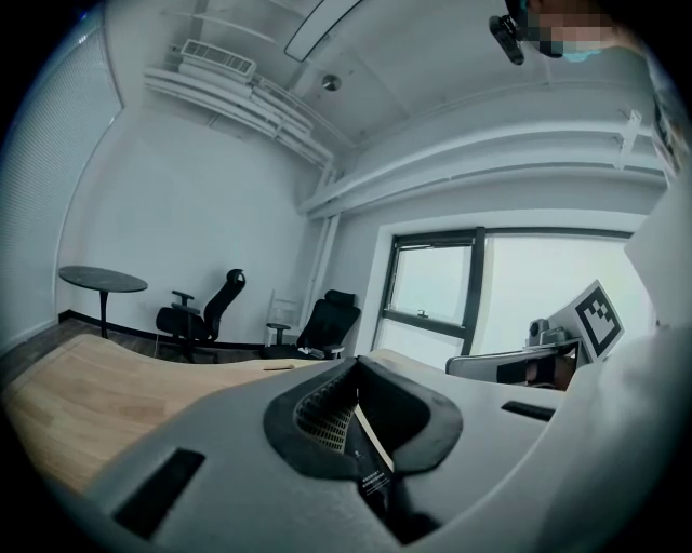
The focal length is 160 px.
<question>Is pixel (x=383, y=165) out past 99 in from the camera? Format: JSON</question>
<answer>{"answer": false}</answer>
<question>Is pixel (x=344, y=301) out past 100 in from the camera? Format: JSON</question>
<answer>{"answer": false}</answer>
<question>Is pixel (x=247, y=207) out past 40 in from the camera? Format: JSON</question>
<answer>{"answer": true}</answer>
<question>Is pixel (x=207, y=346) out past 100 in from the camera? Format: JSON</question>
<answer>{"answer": false}</answer>
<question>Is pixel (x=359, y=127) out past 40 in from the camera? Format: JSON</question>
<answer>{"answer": true}</answer>
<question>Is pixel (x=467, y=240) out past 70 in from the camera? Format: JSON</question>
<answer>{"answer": false}</answer>
